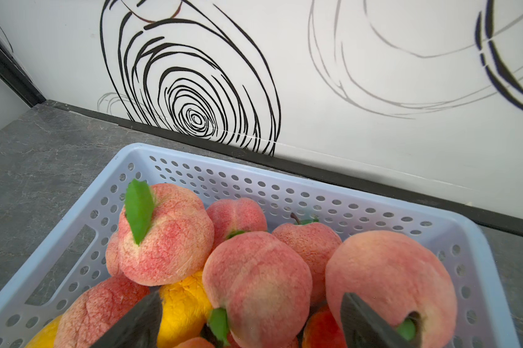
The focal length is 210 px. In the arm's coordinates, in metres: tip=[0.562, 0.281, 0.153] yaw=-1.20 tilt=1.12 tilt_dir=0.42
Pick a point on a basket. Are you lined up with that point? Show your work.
Basket: at (483, 347)
Spot straight below the gripper: (255, 311)
Error right in the image ≈ 0.139 m
Error up in the image ≈ -0.012 m
Image right, in the arm's axes = (cos(yaw), sin(yaw)) = (cos(-1.20), sin(-1.20)) = (0.362, -0.932)
Image up, in the arm's axes = (-sin(yaw), cos(yaw)) = (0.932, 0.362)
Move = error right × image right + error up × image up = 0.139 × (0.362, -0.932) + (-0.012) × (0.932, 0.362) = (0.039, -0.134) m
Target = tip + move = (0.562, 0.281) + (0.039, -0.134) = (0.601, 0.147) m
Length of the move = √(0.039² + (-0.134)²) = 0.140 m
Lined up (within 0.02 m)? 0.140 ≥ 0.02, so no
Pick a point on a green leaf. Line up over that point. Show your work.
Green leaf: at (140, 205)
Spot straight below the gripper: (255, 311)
Error right in the image ≈ -0.066 m
Error up in the image ≈ 0.047 m
Image right, in the arm's axes = (cos(yaw), sin(yaw)) = (cos(-1.20), sin(-1.20)) = (0.362, -0.932)
Image up, in the arm's axes = (-sin(yaw), cos(yaw)) = (0.932, 0.362)
Move = error right × image right + error up × image up = -0.066 × (0.362, -0.932) + 0.047 × (0.932, 0.362) = (0.020, 0.079) m
Target = tip + move = (0.562, 0.281) + (0.020, 0.079) = (0.582, 0.360) m
Length of the move = √(0.020² + 0.079²) = 0.081 m
Lined up already (within 0.02 m)? 0.081 ≥ 0.02, so no
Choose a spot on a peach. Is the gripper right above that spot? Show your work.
Peach: at (380, 266)
Spot straight below the gripper: (255, 311)
Error right in the image ≈ 0.067 m
Error up in the image ≈ 0.019 m
Image right, in the arm's axes = (cos(yaw), sin(yaw)) = (cos(-1.20), sin(-1.20)) = (0.362, -0.932)
Image up, in the arm's axes = (-sin(yaw), cos(yaw)) = (0.932, 0.362)
Move = error right × image right + error up × image up = 0.067 × (0.362, -0.932) + 0.019 × (0.932, 0.362) = (0.042, -0.056) m
Target = tip + move = (0.562, 0.281) + (0.042, -0.056) = (0.604, 0.225) m
Length of the move = √(0.042² + (-0.056)²) = 0.070 m
Lined up (within 0.02 m)? 0.070 ≥ 0.02, so no
